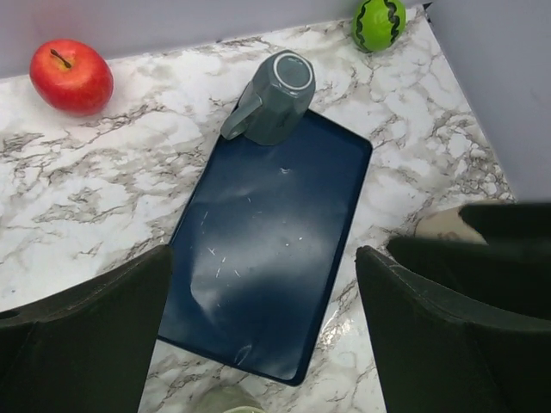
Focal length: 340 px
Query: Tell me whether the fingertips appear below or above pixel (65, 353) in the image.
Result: Above.
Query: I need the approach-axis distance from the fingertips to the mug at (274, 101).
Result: About 26.0 cm.
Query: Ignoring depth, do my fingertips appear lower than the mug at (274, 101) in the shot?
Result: Yes.
